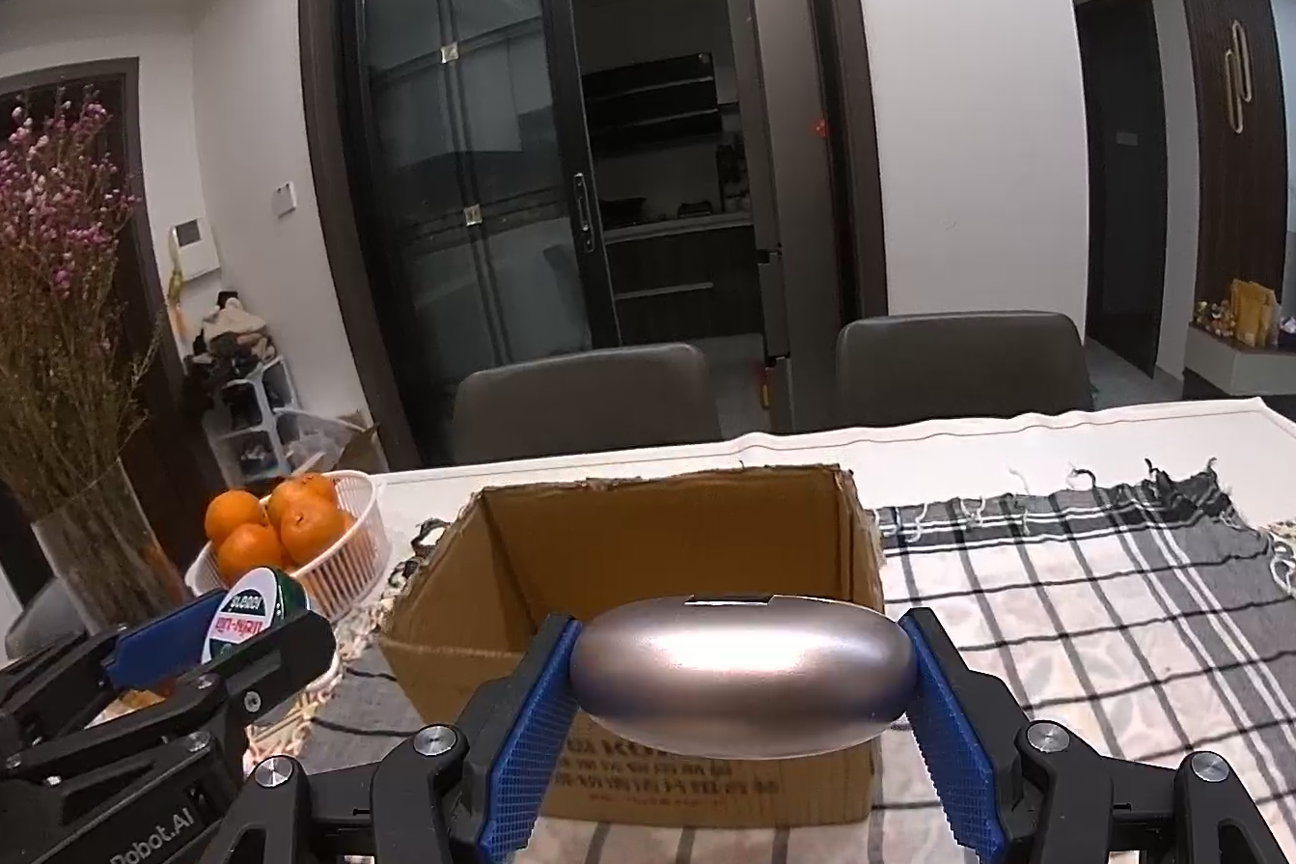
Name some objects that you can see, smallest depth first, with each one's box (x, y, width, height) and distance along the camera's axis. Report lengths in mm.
1. cardboard box: [380, 467, 503, 360], 378 mm
2. orange fruit: [216, 523, 68, 63], 404 mm
3. orange fruit: [280, 496, 67, 70], 447 mm
4. white plastic basket: [185, 471, 204, 151], 471 mm
5. orange fruit: [266, 477, 48, 52], 482 mm
6. black leather chair: [452, 343, 270, 120], 743 mm
7. black leather chair: [837, 312, 255, 115], 758 mm

